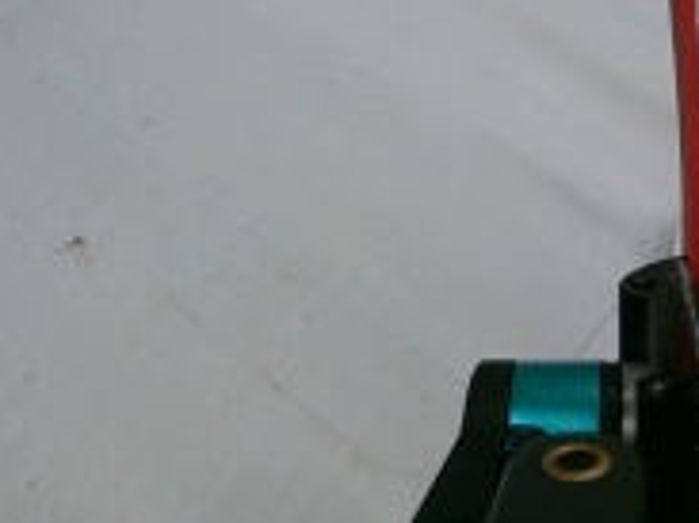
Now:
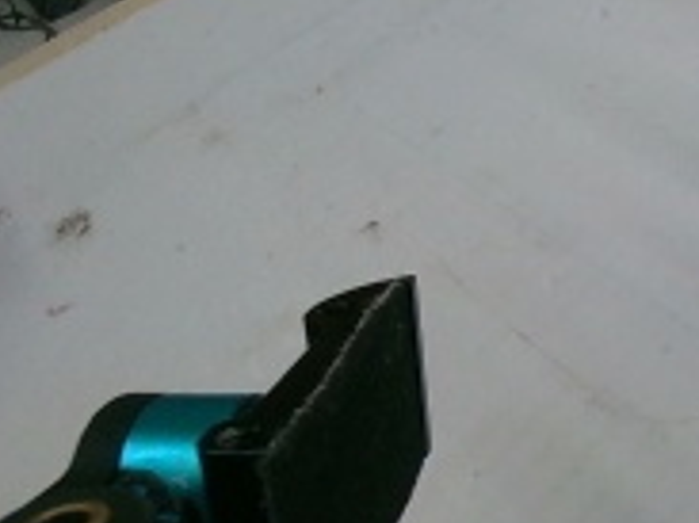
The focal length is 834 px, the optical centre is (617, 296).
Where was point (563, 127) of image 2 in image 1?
[302, 130]
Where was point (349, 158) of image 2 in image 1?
[35, 147]
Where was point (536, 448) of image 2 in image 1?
[298, 512]
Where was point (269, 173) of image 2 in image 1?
out of view
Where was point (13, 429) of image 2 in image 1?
out of view
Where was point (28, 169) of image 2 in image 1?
out of view
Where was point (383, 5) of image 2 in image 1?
out of view
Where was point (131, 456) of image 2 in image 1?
on the gripper
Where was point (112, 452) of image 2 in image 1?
on the gripper
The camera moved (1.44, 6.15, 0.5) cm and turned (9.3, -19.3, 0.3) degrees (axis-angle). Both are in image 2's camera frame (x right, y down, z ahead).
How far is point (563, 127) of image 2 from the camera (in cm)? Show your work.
Match in image 1: (302, 130)
Lens distortion: small
Without the rotation = (302, 130) rotated by (-9.3, 19.3, -0.3) degrees = (600, 276)
Disparity in y = 276 - 127 = 149 px
Pixels from centre = 276 - 296 = -20 px
Depth = (focal length * move down - pixels from centre * move ahead) / disparity = (834 * 6.15 - (-20) * 0.5) / 149 = (5129.1 - (-10)) / 149 = 5139.1 / 149 = 34.5 cm
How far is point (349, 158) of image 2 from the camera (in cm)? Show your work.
Match in image 1: (35, 147)
Lens distortion: small
Without the rotation = (35, 147) rotated by (-9.3, 19.3, -0.3) degrees = (389, 299)
Disparity in y = 299 - 158 = 141 px
Pixels from centre = 299 - 296 = 3 px
Depth = (focal length * move down - pixels from centre * move ahead) / disparity = (834 * 6.15 - 3 * 0.5) / 141 = (5129.1 - 1.5) / 141 = 5127.6 / 141 = 36.4 cm
